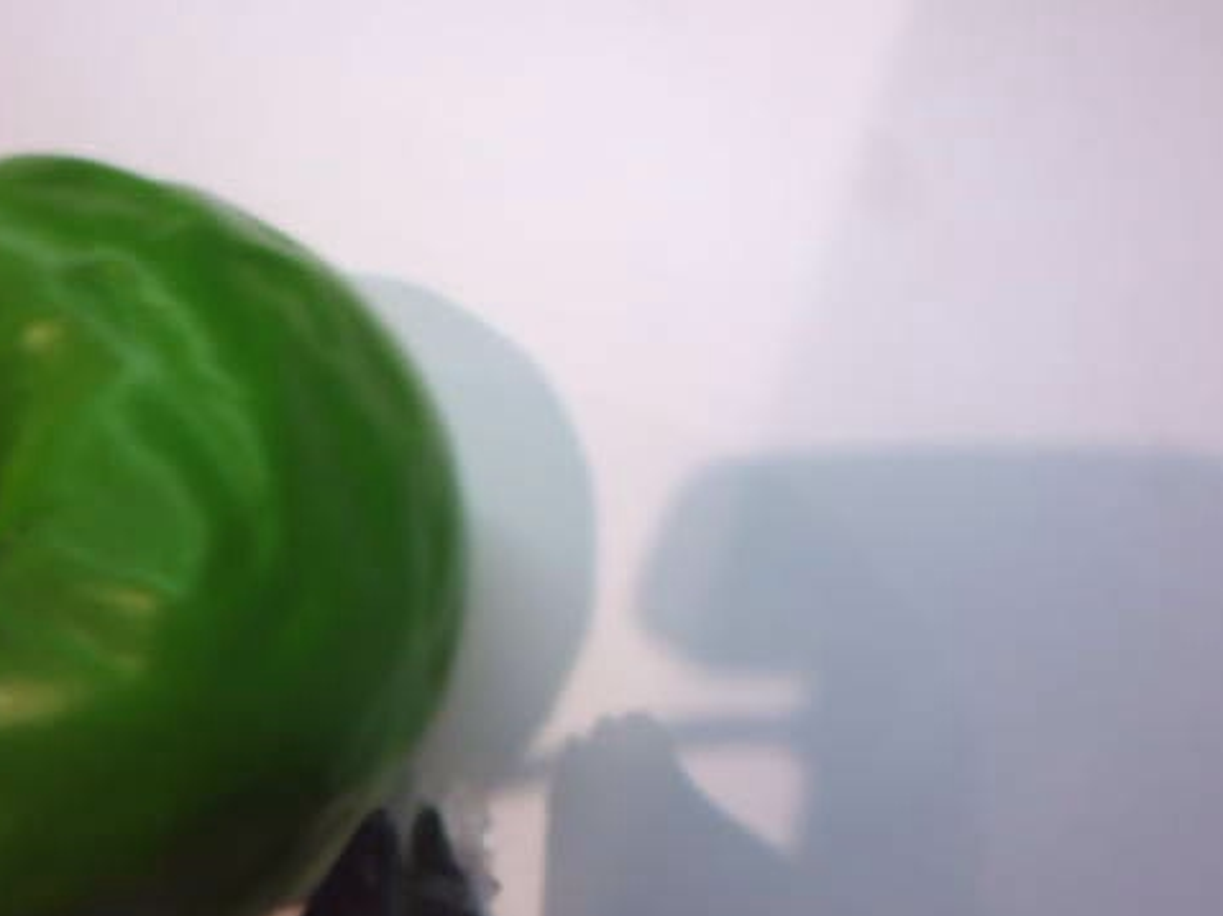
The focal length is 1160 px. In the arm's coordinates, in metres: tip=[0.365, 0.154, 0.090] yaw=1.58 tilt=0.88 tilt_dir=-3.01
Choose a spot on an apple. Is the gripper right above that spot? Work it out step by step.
Apple: pixel (47, 592)
Where the gripper would land: (513, 813)
Gap right in the picture ≈ -0.023 m
Gap up in the picture ≈ 0.017 m
Picture right, in the arm's axes = (cos(yaw), sin(yaw)) = (cos(1.58), sin(1.58)) = (-0.009, 1.000)
Picture up, in the arm's axes = (-sin(yaw), cos(yaw)) = (-1.000, -0.009)
Move = gap right × picture right + gap up × picture up = -0.023 × (-0.009, 1.000) + 0.017 × (-1.000, -0.009) = (-0.017, -0.023) m
New position = tip + move = (0.365, 0.154) + (-0.017, -0.023) = (0.348, 0.131) m
Distance to move = √((-0.017)² + (-0.023)²) = 0.029 m
Lined up (within 0.02 m)? 0.029 ≥ 0.02, so no
